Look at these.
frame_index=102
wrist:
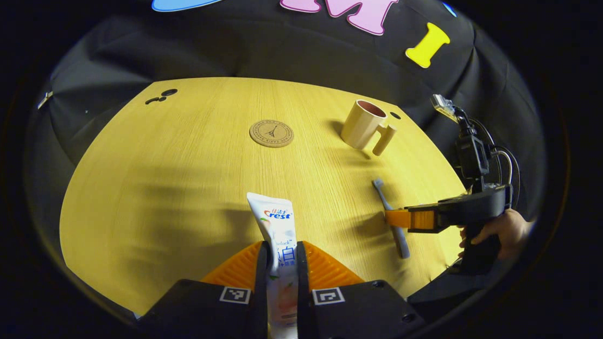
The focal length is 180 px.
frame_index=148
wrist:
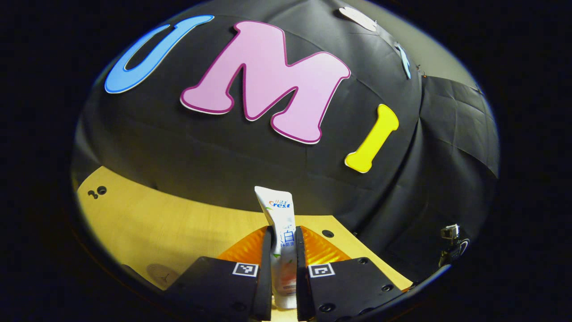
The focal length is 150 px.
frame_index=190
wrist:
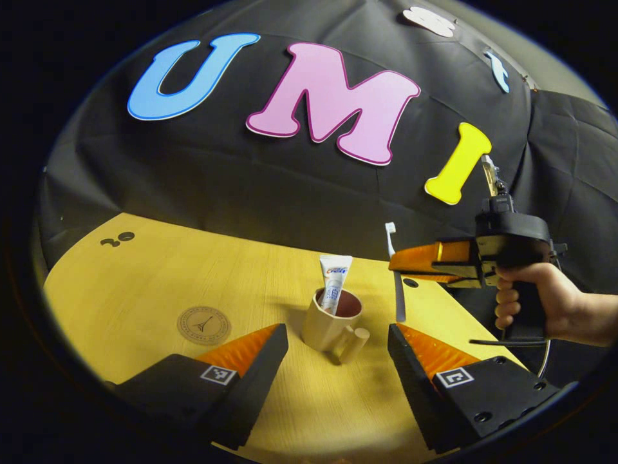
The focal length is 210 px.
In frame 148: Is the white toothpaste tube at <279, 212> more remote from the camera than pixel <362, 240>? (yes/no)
no
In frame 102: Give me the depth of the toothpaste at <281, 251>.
Approximately 11.9 centimetres.
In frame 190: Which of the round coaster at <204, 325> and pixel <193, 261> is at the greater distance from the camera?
Pixel <193, 261> sits farther back.
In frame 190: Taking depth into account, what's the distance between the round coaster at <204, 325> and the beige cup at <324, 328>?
Roughly 19.8 centimetres in a straight line.
